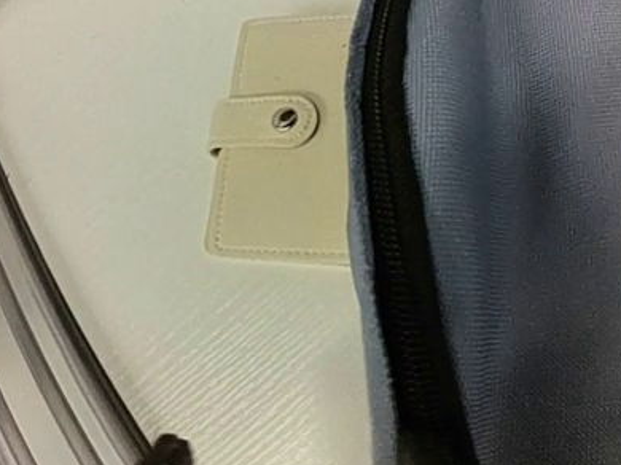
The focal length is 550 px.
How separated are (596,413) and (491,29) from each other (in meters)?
0.13

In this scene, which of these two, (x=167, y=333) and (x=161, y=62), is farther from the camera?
(x=161, y=62)

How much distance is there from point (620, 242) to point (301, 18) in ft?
0.56

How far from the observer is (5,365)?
0.697 feet

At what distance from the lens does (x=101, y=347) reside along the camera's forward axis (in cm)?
21.6

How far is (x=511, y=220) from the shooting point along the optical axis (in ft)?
0.52

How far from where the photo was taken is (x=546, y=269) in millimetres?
152

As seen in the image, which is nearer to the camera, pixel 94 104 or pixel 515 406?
pixel 515 406

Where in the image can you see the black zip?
[384, 196]

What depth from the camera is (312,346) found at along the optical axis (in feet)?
0.65

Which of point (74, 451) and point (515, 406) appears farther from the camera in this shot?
point (74, 451)

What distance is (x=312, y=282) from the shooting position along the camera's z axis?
0.671 ft

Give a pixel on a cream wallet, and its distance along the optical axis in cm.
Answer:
[271,163], 20.8 cm

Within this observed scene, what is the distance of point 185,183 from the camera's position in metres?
0.23

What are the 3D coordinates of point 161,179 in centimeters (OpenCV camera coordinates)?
(-6.5, -2.3, 23.2)

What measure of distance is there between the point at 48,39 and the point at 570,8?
27.0 centimetres

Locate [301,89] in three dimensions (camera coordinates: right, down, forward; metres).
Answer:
(-0.003, -0.057, 0.213)

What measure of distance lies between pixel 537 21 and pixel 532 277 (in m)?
0.09

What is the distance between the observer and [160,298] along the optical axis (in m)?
0.22
